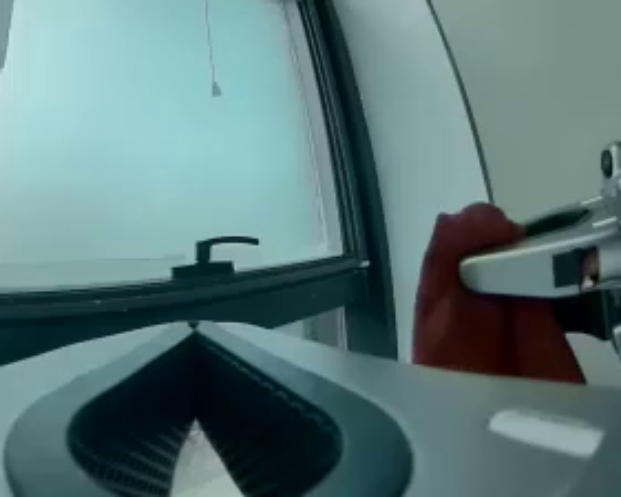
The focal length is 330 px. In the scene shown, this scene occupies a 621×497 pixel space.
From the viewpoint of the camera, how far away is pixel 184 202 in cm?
56.6

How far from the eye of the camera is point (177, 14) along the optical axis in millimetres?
550

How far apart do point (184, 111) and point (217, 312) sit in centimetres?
37.7

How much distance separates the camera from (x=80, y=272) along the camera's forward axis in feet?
1.393

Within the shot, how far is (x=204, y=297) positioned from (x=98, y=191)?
241 mm

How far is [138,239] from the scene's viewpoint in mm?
498

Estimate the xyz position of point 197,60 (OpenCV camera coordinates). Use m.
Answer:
(-0.214, -0.387, 0.590)

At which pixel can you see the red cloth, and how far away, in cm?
[476,301], 22.6 cm

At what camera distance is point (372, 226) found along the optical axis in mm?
851

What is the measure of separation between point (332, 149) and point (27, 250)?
0.712m

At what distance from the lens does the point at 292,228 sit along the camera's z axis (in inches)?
31.03

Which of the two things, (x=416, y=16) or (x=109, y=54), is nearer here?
(x=109, y=54)

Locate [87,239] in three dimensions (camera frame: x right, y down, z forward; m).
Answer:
(-0.329, 0.000, 0.431)

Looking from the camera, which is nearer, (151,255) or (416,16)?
(151,255)

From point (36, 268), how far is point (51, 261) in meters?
0.025

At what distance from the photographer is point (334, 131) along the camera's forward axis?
835 mm

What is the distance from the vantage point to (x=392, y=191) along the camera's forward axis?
858mm

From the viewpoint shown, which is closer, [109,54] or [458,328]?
[458,328]
